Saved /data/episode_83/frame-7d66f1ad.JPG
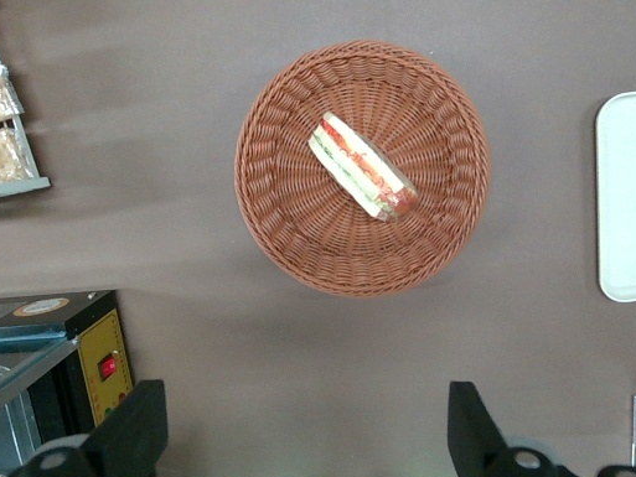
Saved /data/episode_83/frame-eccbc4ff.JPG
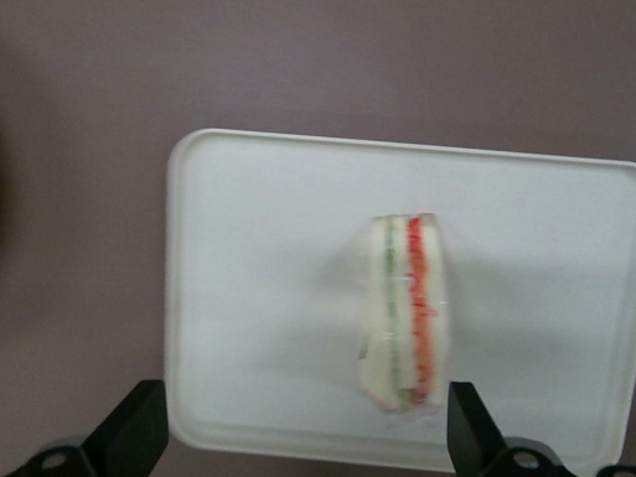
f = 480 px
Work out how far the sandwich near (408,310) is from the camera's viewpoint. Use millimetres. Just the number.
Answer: 318
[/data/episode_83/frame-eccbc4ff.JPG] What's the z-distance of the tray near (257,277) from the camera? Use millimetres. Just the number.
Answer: 393
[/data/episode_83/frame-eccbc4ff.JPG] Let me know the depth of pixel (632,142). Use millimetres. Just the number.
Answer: 348
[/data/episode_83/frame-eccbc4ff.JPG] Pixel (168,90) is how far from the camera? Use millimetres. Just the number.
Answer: 379
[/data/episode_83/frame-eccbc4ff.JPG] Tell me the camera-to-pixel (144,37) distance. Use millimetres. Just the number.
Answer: 374
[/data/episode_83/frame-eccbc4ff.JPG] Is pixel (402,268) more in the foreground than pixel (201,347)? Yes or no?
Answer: yes
